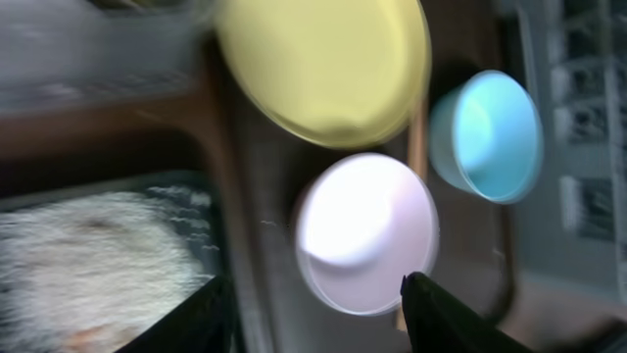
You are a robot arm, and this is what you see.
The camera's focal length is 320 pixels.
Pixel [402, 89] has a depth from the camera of 29.1 centimetres.
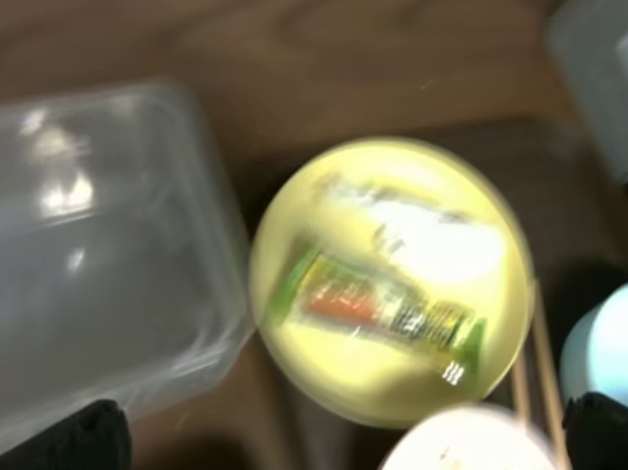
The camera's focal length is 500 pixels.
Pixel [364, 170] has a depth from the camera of 34.9 centimetres.
